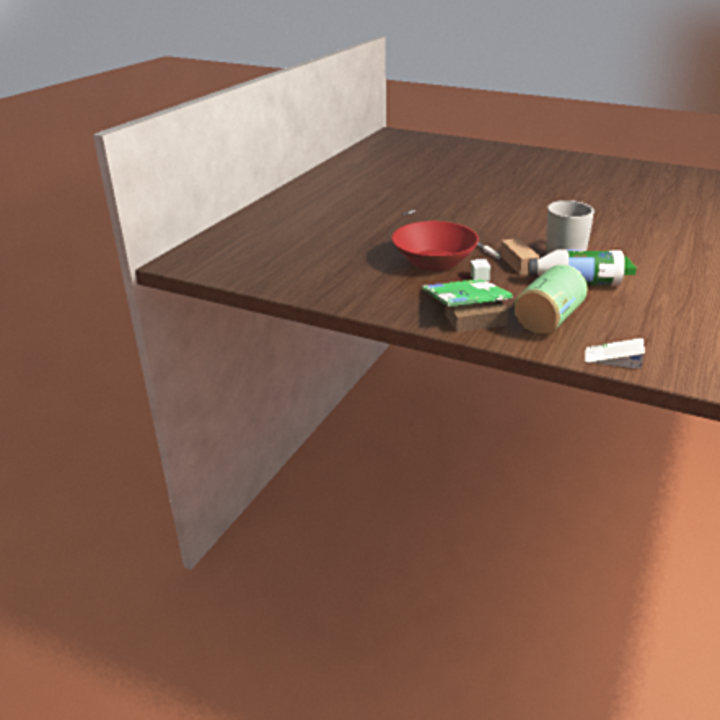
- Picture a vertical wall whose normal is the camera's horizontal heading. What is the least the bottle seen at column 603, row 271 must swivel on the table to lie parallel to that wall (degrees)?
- 5°
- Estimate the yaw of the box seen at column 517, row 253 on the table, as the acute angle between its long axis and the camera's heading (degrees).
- 15°
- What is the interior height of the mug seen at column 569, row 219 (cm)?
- 10.1 centimeters
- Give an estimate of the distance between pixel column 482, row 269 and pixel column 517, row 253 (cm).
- 7.8 centimeters
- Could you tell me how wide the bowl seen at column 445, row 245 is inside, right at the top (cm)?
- 14.8 centimeters
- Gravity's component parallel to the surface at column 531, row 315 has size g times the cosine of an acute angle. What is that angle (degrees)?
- 0°
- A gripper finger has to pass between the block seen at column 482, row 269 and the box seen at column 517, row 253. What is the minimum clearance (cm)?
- 5.5 centimeters
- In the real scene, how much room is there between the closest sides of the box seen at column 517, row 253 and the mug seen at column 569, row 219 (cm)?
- 2.9 centimeters
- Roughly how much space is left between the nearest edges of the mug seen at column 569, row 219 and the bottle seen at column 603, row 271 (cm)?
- 1.6 centimeters
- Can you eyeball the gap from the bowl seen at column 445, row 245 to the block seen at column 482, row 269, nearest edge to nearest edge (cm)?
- 1.3 centimeters
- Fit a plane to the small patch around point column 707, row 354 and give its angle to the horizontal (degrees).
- 0°
